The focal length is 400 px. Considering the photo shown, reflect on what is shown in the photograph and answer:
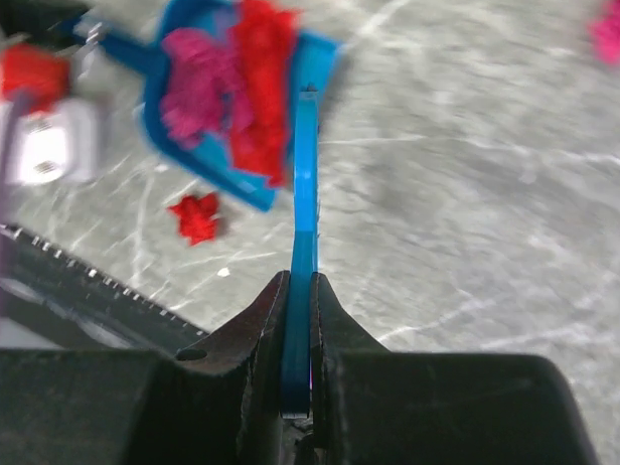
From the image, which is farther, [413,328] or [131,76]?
[413,328]

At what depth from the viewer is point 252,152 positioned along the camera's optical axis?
27.8 cm

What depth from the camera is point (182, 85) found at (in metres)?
0.273

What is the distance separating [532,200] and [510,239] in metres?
0.034

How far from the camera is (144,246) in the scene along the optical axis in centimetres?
37.0

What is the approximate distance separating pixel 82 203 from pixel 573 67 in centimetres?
40.6

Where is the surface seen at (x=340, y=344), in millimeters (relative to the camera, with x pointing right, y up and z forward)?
(6, -22, 79)

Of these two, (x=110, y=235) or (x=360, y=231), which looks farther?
(x=110, y=235)

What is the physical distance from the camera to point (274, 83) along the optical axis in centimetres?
25.9

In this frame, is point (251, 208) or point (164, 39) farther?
point (251, 208)

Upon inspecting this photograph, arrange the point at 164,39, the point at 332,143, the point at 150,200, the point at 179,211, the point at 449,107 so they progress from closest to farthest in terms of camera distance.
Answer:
the point at 164,39, the point at 449,107, the point at 332,143, the point at 179,211, the point at 150,200

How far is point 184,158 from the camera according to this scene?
301 millimetres

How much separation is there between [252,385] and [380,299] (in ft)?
1.001

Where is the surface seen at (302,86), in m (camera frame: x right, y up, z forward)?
(-0.005, 0.103, 0.278)

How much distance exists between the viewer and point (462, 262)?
12.71 inches

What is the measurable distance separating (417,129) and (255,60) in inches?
4.88

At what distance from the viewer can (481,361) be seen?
0.104ft

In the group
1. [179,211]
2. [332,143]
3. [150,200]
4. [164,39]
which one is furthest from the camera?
[150,200]

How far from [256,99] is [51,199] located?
0.237 meters

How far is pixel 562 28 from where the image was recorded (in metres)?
0.250

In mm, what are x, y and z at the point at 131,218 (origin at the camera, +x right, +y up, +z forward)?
(-163, 12, 360)

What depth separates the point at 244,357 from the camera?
6.9cm

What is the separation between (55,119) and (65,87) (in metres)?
0.014
